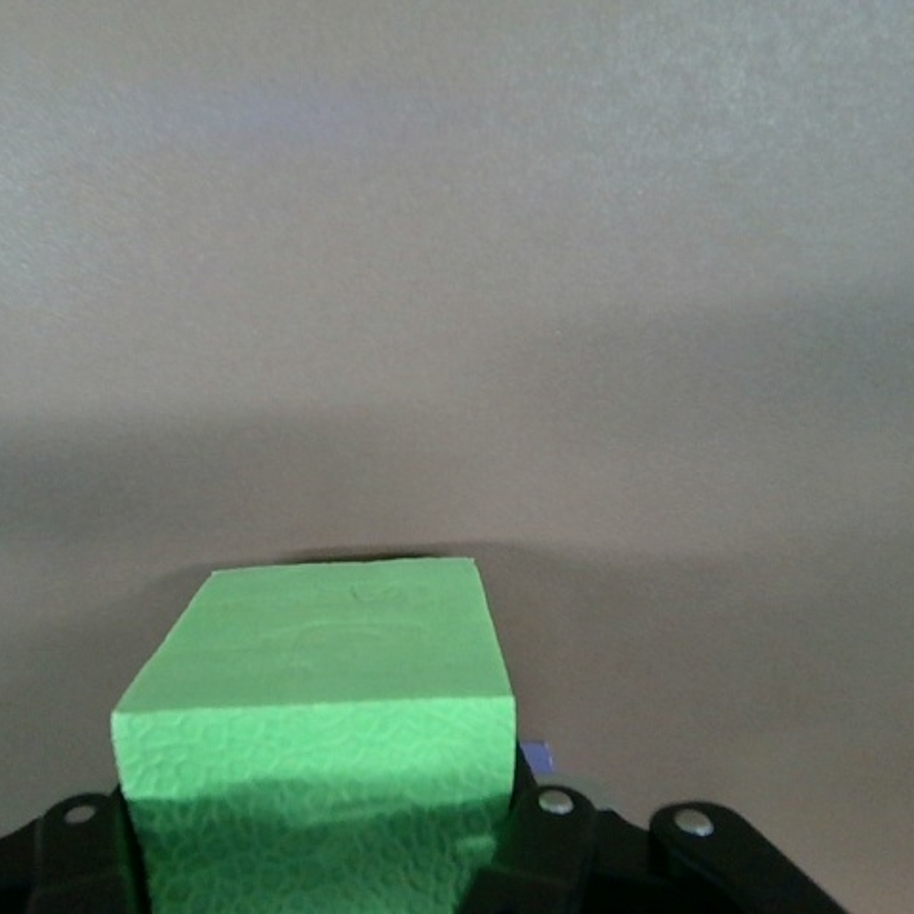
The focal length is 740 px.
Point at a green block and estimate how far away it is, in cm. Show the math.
Pixel: (313, 737)
Edges: (113, 735), (515, 735)
Span in the image = 515 − 113 = 402 px
True span ≈ 6.1 cm
Distance from the camera = focal length × true span ÷ span in the image = 740 × 6.1 ÷ 402 = 11.2 cm
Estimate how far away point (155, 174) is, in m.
0.168
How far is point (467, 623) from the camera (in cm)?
13.7
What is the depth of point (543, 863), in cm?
9.6
